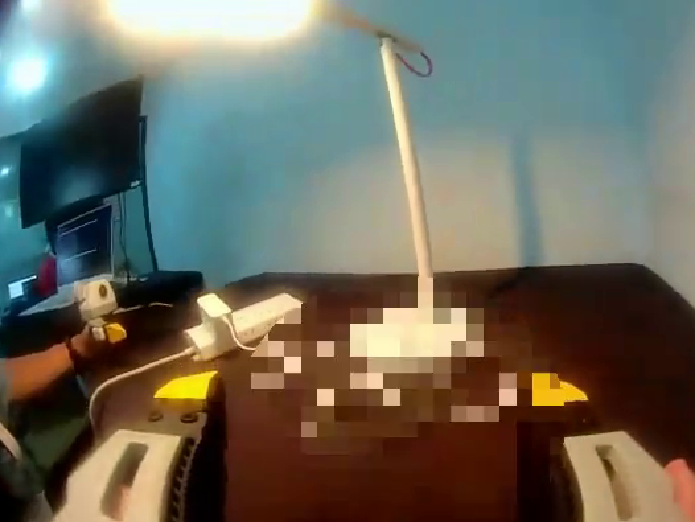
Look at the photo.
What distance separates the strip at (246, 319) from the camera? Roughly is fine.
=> 0.41 m.
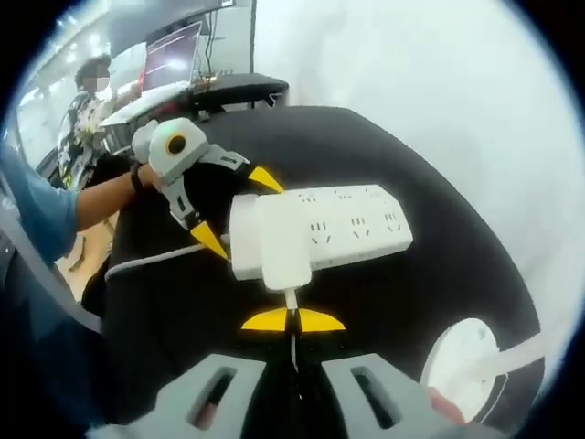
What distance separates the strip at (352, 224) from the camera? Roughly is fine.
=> 0.20 m.
